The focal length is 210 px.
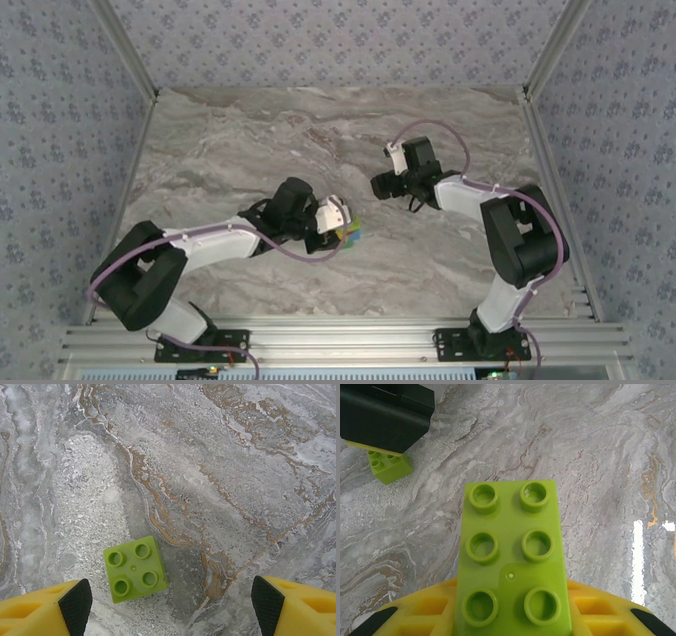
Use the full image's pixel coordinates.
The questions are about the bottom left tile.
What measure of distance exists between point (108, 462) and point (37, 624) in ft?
0.405

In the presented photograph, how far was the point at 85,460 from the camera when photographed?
0.162 metres

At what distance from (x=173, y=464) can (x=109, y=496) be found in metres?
0.054

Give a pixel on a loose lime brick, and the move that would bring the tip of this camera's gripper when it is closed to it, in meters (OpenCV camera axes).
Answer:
[135, 569], offset (-0.020, -0.001, 0.024)

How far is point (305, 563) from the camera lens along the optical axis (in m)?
0.131

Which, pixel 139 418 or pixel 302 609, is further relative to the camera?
pixel 139 418

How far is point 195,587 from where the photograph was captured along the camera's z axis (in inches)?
5.18

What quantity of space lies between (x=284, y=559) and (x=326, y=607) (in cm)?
6.6

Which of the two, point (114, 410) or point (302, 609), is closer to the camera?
point (302, 609)

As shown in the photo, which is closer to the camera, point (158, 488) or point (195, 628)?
point (195, 628)

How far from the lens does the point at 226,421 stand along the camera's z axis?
0.162 meters

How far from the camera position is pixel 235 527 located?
0.459 ft

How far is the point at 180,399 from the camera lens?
0.562ft

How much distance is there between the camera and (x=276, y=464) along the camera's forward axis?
150 mm

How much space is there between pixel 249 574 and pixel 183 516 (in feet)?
0.187

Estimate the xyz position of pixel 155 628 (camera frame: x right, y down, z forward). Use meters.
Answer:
(-0.008, 0.073, 0.127)

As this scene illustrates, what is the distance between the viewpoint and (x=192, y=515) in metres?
0.144

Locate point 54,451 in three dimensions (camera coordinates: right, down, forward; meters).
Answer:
(-0.093, -0.048, 0.166)
